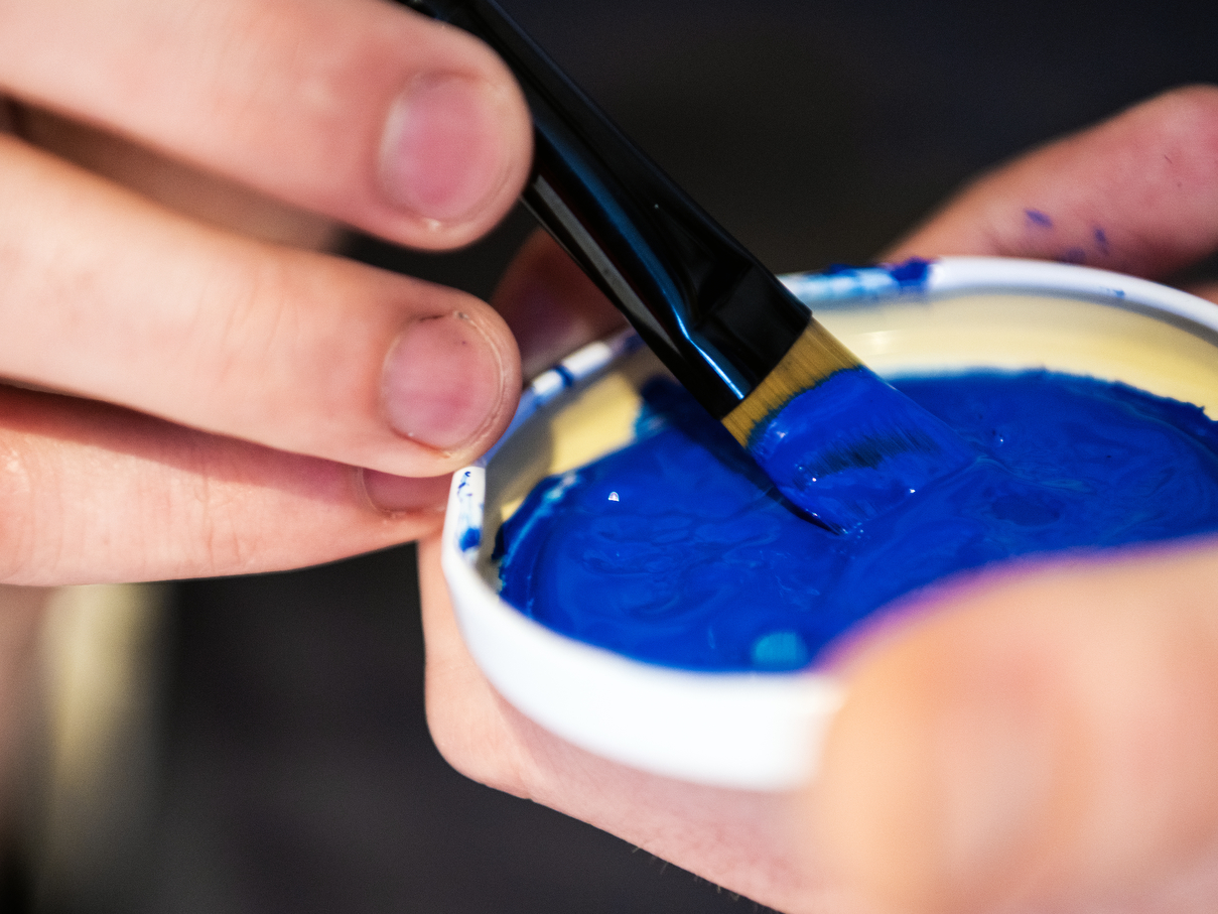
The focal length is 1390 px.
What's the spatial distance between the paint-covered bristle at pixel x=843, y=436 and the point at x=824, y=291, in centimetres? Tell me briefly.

Just about 2.1cm.

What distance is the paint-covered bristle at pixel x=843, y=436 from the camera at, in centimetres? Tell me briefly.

It's 10.5cm away.

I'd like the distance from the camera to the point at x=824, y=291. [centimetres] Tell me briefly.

12.2cm from the camera.

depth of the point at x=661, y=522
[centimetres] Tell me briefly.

Looks like 10.8cm.

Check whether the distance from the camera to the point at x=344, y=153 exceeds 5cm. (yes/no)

yes

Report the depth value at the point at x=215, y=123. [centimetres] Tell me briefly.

9.8cm, roughly.

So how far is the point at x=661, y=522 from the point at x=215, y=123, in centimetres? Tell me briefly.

About 4.3cm, straight-line.

